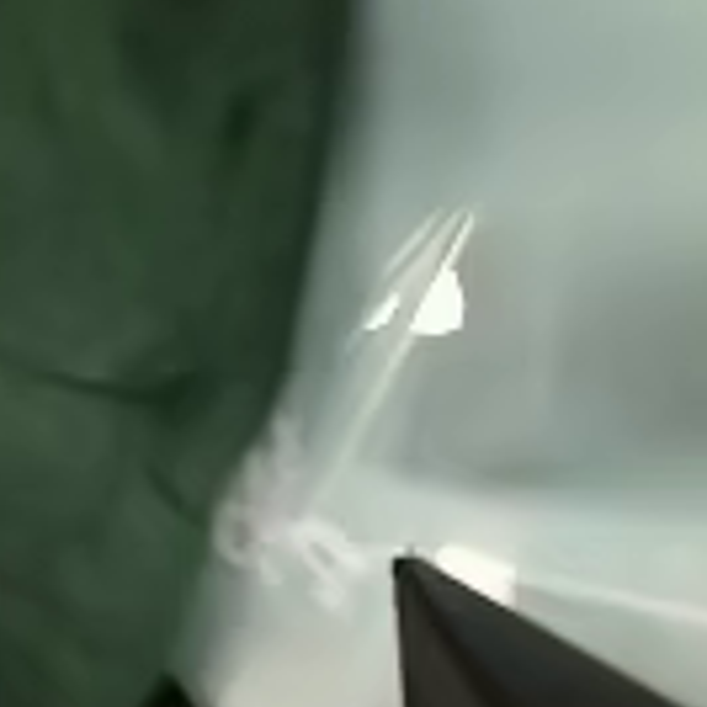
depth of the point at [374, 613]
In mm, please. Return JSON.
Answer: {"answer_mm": 201}
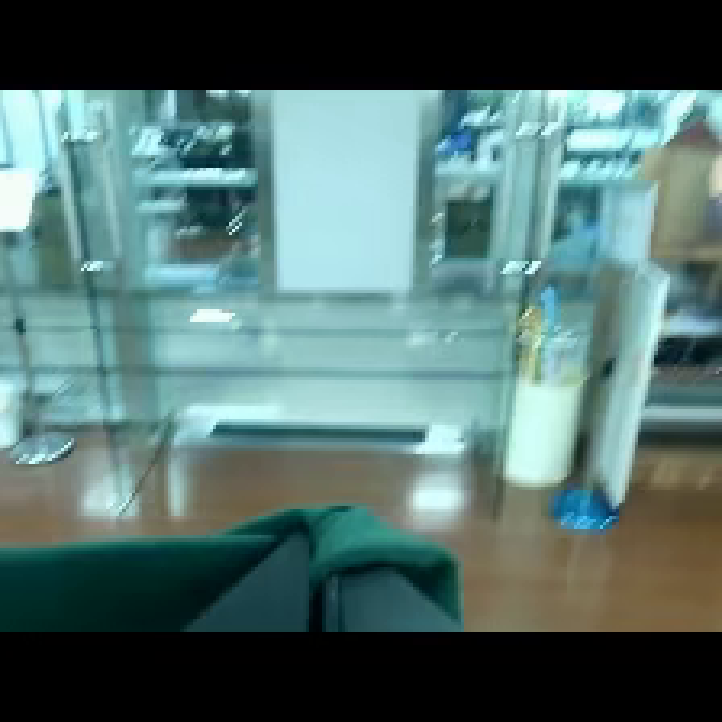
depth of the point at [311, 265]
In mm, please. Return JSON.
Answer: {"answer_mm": 1508}
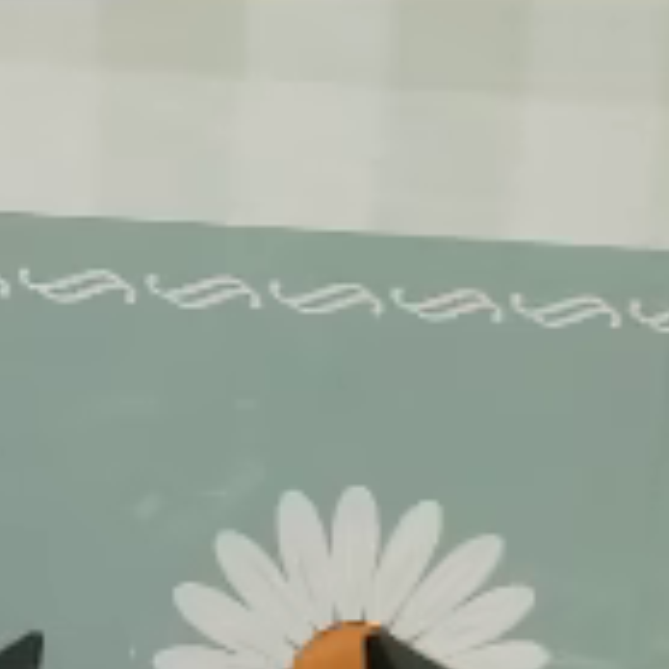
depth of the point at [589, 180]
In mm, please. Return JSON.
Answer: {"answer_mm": 339}
